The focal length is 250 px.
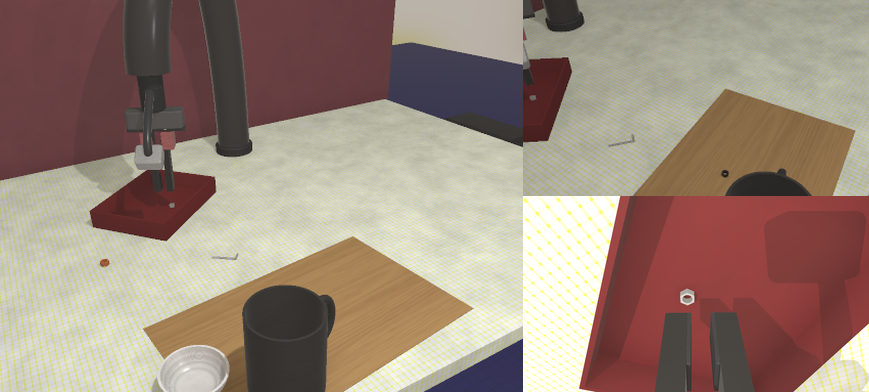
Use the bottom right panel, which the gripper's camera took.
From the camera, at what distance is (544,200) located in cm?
13.6

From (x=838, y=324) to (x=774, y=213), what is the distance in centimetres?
8.8

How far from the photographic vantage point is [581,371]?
22.6 cm

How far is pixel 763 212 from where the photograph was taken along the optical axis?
14.0 cm

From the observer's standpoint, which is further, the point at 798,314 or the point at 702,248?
the point at 798,314

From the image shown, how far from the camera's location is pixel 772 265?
160 millimetres

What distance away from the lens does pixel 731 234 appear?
14.7 centimetres

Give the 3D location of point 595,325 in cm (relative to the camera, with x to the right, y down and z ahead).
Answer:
(-6.0, 1.8, 14.5)

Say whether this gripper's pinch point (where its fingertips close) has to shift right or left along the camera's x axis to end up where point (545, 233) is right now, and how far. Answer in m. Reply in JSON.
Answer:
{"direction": "left", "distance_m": 0.093}

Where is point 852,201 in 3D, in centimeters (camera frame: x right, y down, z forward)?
(8.8, -5.1, 13.7)

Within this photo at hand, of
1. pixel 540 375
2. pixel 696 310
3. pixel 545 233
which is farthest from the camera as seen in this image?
pixel 540 375

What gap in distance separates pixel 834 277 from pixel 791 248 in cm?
4.1

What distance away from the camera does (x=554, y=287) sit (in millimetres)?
170

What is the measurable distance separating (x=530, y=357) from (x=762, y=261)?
0.208m

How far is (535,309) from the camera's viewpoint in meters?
0.182

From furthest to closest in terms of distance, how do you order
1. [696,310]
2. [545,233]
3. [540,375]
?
[540,375] > [696,310] > [545,233]

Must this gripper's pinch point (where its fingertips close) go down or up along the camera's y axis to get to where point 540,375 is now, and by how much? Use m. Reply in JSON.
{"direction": "down", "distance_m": 0.058}

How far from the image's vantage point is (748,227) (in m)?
0.145

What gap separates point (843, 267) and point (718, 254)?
0.277 ft

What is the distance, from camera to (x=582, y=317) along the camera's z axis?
0.615 ft

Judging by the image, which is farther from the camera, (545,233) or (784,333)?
(784,333)

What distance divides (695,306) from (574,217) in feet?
0.313

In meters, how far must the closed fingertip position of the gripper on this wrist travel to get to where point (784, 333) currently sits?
0.097

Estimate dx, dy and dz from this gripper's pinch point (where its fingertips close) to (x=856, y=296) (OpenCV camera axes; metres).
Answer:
(0.102, -0.016, 0.027)

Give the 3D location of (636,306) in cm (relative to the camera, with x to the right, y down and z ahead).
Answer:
(-4.4, 0.9, 17.8)

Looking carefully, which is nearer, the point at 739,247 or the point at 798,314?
the point at 739,247
